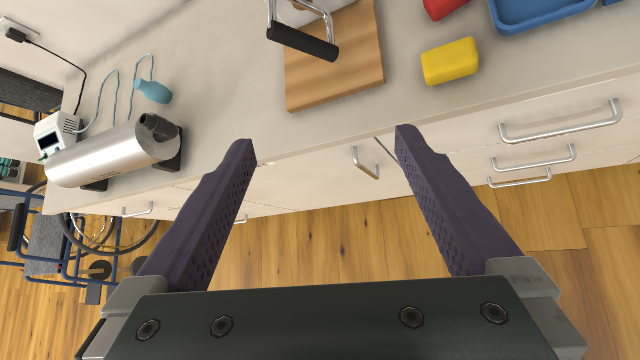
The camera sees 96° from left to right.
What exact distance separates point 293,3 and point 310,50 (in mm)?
92

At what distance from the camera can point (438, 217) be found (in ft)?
0.33

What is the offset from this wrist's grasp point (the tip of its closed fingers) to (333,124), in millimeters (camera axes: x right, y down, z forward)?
(23, -83, 371)

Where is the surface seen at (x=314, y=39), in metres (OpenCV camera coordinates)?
(-0.009, -0.223, 0.458)

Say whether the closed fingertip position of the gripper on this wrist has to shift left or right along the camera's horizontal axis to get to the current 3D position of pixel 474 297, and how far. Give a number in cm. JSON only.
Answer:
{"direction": "right", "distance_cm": 2.8}

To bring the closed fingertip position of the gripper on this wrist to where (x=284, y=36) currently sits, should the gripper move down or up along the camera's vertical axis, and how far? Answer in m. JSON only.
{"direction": "up", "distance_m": 0.195}

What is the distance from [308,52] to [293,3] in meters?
0.09

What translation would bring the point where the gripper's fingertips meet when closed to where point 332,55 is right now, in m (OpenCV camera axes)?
(0.019, -0.187, 0.314)

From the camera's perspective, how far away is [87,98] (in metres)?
1.04

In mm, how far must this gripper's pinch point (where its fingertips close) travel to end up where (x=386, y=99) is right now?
369

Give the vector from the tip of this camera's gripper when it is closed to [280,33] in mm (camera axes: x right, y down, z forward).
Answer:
(-61, -198, 262)

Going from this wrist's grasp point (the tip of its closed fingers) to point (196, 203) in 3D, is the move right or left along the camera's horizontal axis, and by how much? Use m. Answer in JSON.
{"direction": "left", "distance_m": 0.050}

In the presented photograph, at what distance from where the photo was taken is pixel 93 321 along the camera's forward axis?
7.185 feet

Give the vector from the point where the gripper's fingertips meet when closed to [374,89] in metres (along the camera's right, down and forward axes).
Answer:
(0.095, -0.141, 0.346)

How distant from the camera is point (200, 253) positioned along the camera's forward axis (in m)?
0.10

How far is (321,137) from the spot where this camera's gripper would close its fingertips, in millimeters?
382

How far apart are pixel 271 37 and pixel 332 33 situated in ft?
0.40

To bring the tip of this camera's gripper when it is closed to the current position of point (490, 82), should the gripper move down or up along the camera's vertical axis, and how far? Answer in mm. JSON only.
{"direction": "up", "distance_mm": 124}

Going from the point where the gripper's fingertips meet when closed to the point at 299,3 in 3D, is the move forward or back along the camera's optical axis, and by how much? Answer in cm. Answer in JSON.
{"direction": "forward", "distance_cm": 31.1}

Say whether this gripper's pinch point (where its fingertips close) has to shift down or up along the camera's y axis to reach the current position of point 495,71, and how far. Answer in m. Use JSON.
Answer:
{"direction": "up", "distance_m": 0.140}
